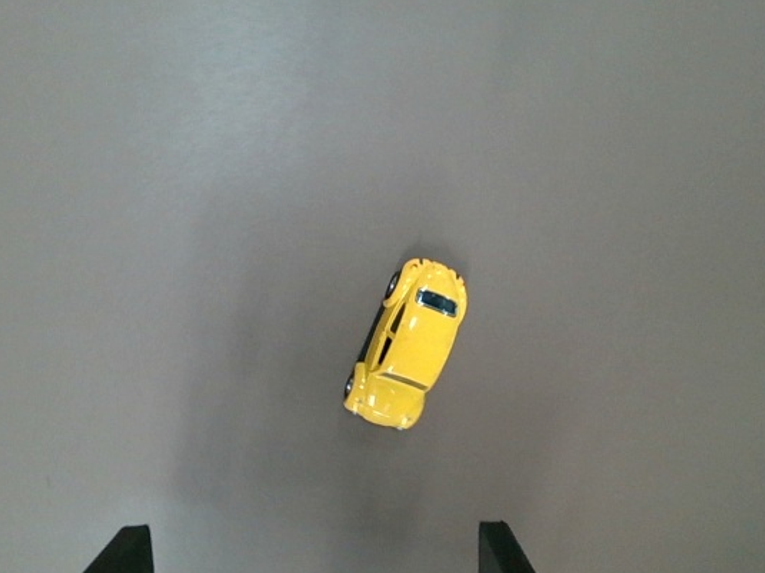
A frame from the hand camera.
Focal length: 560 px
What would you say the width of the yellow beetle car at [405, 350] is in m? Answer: 0.050 meters.
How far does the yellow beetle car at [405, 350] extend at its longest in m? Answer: 0.107 meters.
